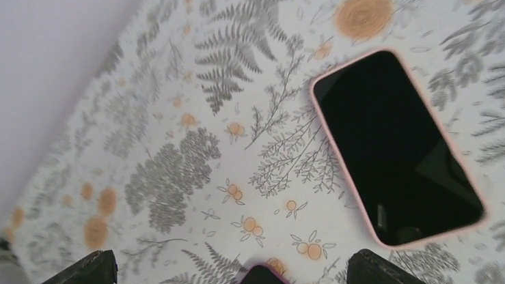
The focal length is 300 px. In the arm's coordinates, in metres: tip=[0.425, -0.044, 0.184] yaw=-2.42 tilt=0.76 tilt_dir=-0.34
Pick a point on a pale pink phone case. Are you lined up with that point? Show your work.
Pale pink phone case: pixel (454, 151)
Where the gripper would land, going straight down: (319, 239)
Error right in the image: about 0.102 m
Error up in the image: about 0.062 m
Image right, in the arm's axes = (cos(yaw), sin(yaw)) = (cos(-2.42), sin(-2.42)) = (-0.751, -0.661)
Image up, in the arm's axes = (-sin(yaw), cos(yaw)) = (0.661, -0.751)
Move = error right * image right + error up * image up = 0.102 * (-0.751, -0.661) + 0.062 * (0.661, -0.751) = (-0.036, -0.114) m
Target = tip + move = (0.425, -0.044) + (-0.036, -0.114) = (0.389, -0.158) m
Distance to move = sqrt((-0.036)^2 + (-0.114)^2) = 0.120 m
Lined up (within 0.02 m)? 0.120 >= 0.02, so no
